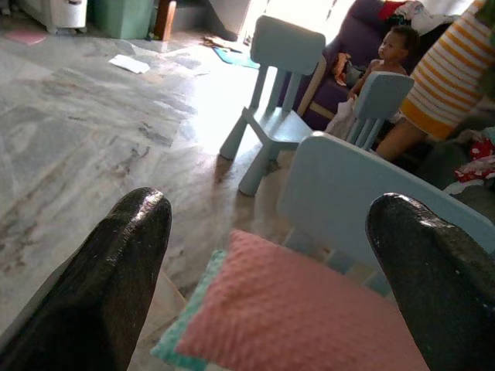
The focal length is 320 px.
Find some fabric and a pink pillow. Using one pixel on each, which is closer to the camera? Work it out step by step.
Fabric: at (441, 100), depth ≈ 139.3 cm
Pink pillow: at (277, 311), depth ≈ 47.0 cm
Comparison: 47.0 < 139.3
Closer: pink pillow
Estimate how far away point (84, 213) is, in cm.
101.8
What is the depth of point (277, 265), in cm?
53.7
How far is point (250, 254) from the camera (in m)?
0.55
